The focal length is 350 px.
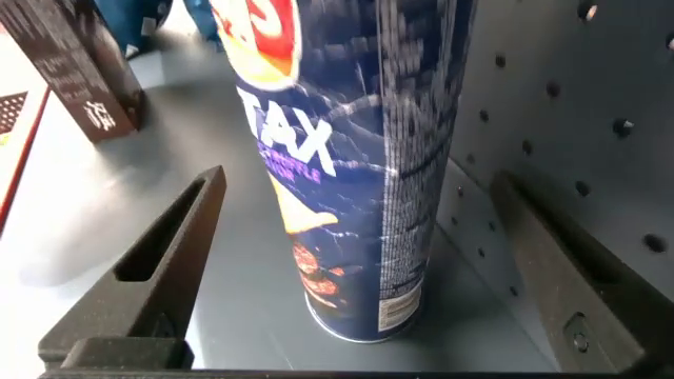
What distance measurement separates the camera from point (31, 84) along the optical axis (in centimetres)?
40.7

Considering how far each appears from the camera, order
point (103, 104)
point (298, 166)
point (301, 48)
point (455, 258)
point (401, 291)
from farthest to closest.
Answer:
1. point (103, 104)
2. point (455, 258)
3. point (401, 291)
4. point (298, 166)
5. point (301, 48)

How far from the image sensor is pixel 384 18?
0.203 feet

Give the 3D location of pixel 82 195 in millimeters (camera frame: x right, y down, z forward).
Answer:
(-203, 5, 273)

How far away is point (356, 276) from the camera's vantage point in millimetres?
125

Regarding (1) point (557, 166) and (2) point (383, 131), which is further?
(1) point (557, 166)

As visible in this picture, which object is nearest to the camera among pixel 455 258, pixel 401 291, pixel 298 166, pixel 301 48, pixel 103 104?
pixel 301 48

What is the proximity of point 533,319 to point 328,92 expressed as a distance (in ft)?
0.495

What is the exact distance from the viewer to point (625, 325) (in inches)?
2.58

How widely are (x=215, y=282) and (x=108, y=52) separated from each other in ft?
0.796

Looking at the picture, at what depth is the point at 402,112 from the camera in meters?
0.076

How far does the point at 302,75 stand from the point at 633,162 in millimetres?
92

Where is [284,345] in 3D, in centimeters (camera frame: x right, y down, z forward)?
(-2.6, 8.0, 17.5)

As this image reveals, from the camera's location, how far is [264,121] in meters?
0.085

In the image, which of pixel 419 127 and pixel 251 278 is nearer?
pixel 419 127

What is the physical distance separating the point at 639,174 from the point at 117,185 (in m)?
0.316

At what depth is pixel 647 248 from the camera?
0.098 m

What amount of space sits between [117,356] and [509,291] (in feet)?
0.539

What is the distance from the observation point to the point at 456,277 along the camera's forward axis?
189mm

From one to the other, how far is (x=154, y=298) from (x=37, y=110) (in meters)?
0.423

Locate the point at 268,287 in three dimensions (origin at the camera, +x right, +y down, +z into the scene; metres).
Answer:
(-0.040, 0.058, 0.199)

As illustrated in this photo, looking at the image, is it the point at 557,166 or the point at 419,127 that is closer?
the point at 419,127

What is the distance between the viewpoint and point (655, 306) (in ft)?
0.228
